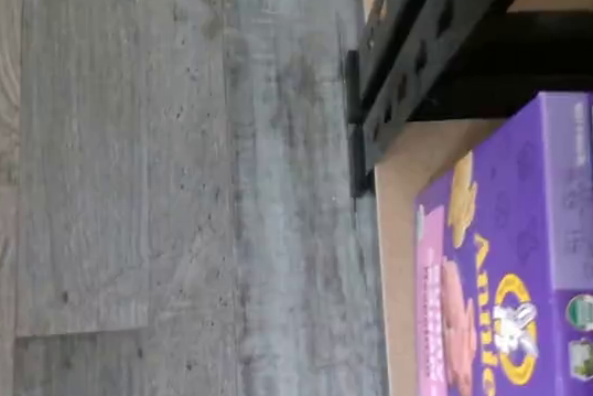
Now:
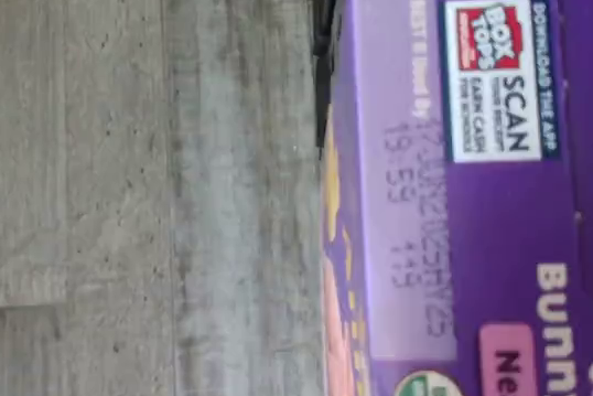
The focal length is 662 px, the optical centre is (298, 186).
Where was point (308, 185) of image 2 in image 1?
[345, 229]
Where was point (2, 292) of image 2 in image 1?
[95, 319]
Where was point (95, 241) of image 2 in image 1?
[171, 275]
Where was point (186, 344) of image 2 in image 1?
[247, 362]
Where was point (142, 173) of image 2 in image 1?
[210, 219]
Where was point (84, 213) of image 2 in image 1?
[162, 252]
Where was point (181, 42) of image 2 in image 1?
[241, 113]
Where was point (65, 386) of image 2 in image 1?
out of view
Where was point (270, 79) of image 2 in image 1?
[313, 143]
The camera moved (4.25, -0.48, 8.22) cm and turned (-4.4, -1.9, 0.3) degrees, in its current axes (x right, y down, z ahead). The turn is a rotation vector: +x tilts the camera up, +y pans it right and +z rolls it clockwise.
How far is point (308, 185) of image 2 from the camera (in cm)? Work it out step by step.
Match in image 1: (345, 229)
Lens distortion: small
Corrected for the turn = (345, 229) rotated by (4.4, 1.9, -0.3) degrees = (367, 178)
Shift in x = 367 − 308 = 59 px
Pixels from centre = 367 − 298 = 69 px
Depth = (focal length × move right − pixels from centre × move ahead) ÷ shift = (662 × 4.25 − 69 × 8.22) ÷ 59 = (2813.5 − 567.18) ÷ 59 = 2246.32 ÷ 59 = 38.1 cm
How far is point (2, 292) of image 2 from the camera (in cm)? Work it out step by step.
Match in image 1: (95, 319)
Lens distortion: small
Corrected for the turn = (95, 319) rotated by (4.4, 1.9, -0.3) degrees = (122, 267)
Shift in x = 122 − 2 = 120 px
Pixels from centre = 122 − 298 = -176 px
Depth = (focal length × move right − pixels from centre × move ahead) ÷ shift = (662 × 4.25 − (-176) × 8.22) ÷ 120 = (2813.5 − (-1446.72)) ÷ 120 = 4260.22 ÷ 120 = 35.5 cm
